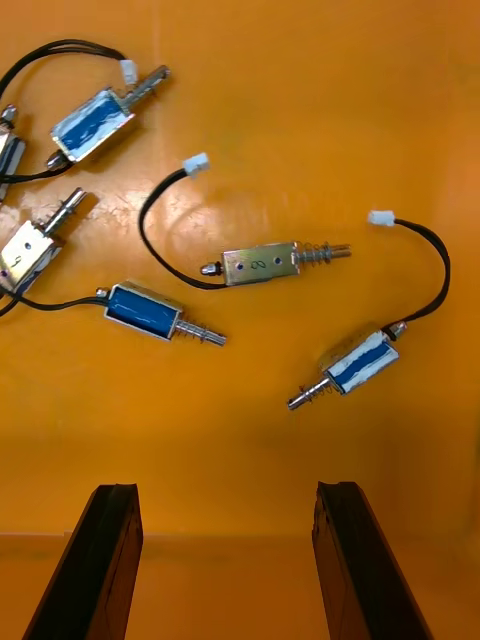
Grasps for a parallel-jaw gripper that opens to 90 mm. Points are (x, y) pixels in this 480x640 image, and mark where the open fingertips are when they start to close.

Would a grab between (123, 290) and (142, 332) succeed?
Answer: No

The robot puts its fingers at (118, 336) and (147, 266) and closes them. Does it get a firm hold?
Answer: Yes

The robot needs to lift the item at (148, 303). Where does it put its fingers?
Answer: [[115, 242], [183, 375]]

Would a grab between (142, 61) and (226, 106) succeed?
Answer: No

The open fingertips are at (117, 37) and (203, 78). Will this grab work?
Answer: No

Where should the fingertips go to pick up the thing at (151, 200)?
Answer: [[122, 190], [196, 227]]

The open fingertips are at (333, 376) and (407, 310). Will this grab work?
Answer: No

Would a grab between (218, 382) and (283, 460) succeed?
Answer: No

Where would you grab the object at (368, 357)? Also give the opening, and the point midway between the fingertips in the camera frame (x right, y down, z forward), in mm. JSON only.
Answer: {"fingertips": [[317, 333], [370, 395]], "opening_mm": 39, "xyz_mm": [51, 24, 176]}

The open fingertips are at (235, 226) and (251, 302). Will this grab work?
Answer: Yes

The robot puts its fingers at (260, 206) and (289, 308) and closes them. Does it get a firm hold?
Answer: Yes

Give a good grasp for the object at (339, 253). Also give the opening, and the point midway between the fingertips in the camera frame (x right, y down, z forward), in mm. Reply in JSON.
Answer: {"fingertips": [[253, 219], [268, 304]], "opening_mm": 37, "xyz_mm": [13, -20, 169]}

